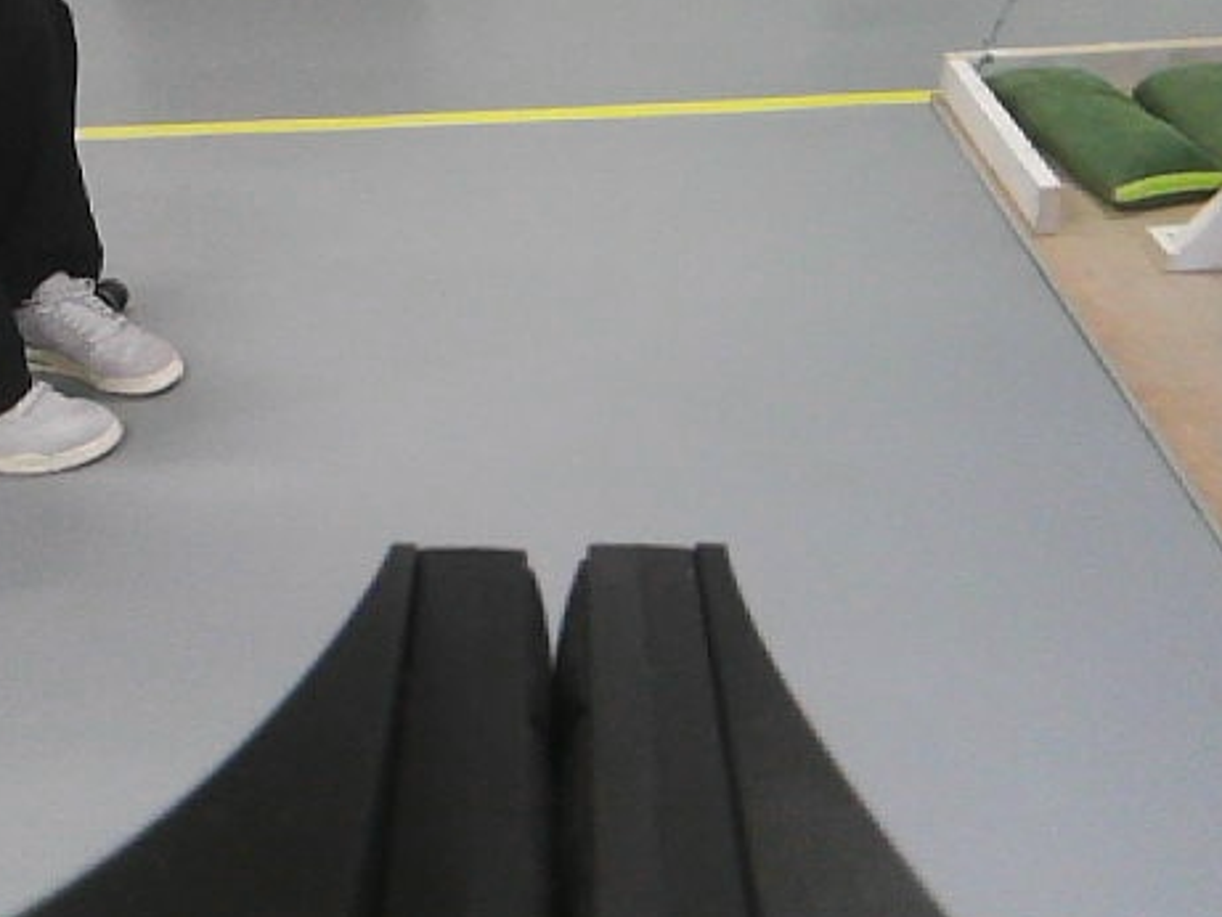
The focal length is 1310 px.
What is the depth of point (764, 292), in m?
1.864
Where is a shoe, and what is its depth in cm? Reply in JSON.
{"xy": [78, 335], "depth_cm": 171.3}
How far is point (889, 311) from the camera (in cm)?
180.7
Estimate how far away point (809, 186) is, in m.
2.131
